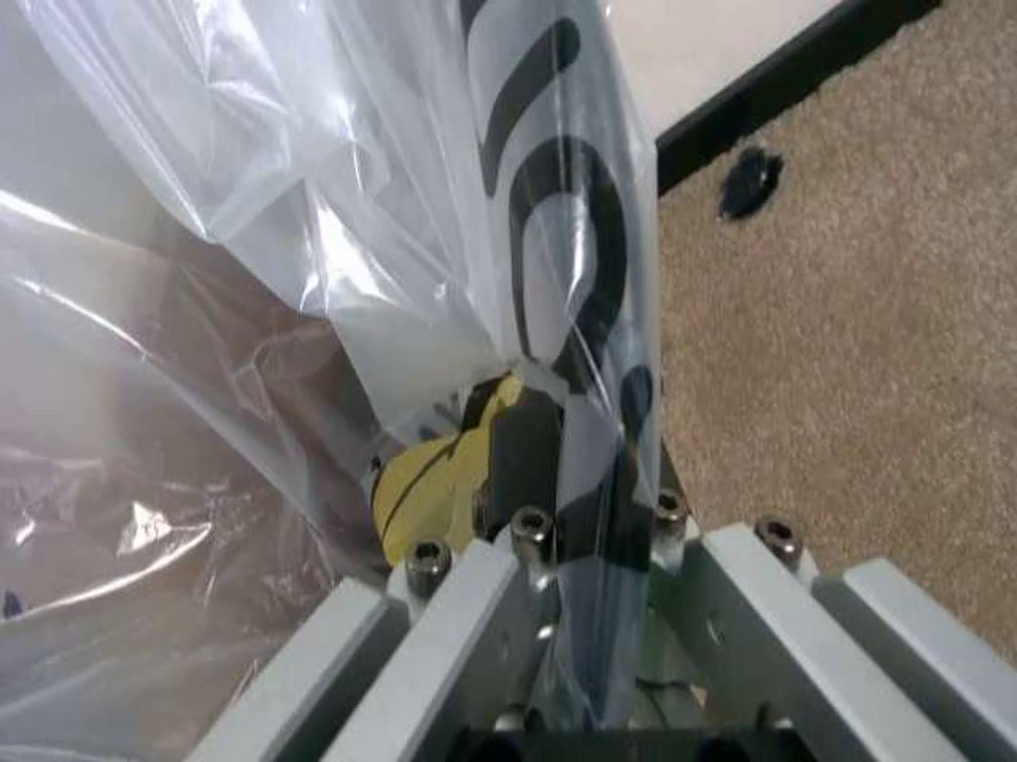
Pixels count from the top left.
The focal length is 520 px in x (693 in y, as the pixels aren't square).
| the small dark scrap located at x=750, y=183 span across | 1.5 inches. |
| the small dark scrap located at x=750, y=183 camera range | 17.9 inches. |
